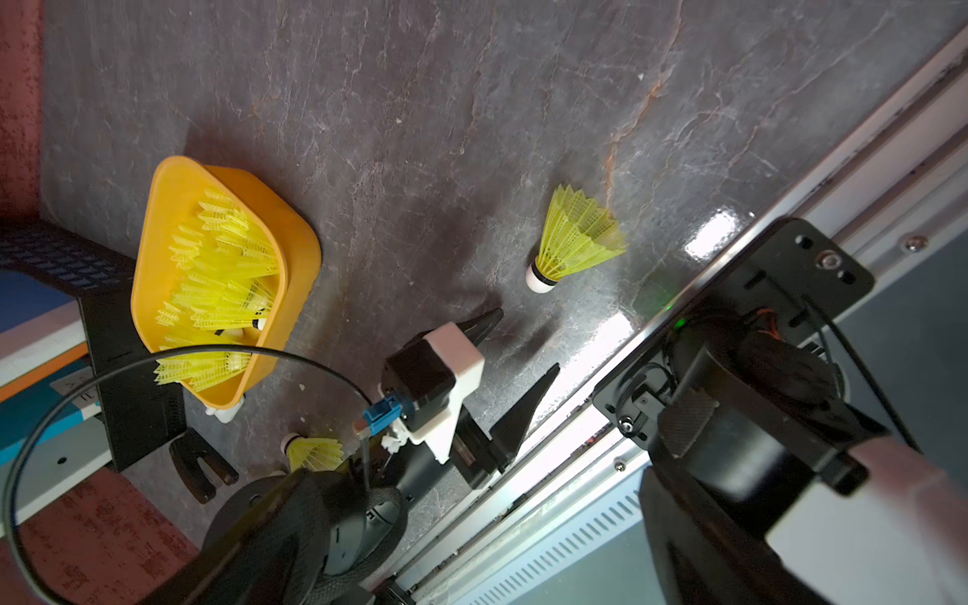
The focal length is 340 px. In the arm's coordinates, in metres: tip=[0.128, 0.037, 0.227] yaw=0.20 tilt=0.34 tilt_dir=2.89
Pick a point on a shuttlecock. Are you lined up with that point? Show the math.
Shuttlecock: at (583, 238)
Where the gripper would land: (555, 285)
Offset right in the image ≈ 0.018 m
Offset up in the image ≈ 0.037 m
Image right, in the arm's axes = (cos(yaw), sin(yaw)) = (cos(0.20), sin(0.20)) = (0.980, 0.199)
Image up, in the arm's axes = (-sin(yaw), cos(yaw)) = (-0.199, 0.980)
Move = offset right × image right + offset up × image up = 0.018 × (0.980, 0.199) + 0.037 × (-0.199, 0.980) = (0.010, 0.040) m
Goal = tip + move = (0.128, 0.037) + (0.010, 0.040) = (0.138, 0.077) m
Length of the move = √(0.010² + 0.040²) = 0.041 m
Lined up (within 0.02 m)? 0.041 ≥ 0.02, so no
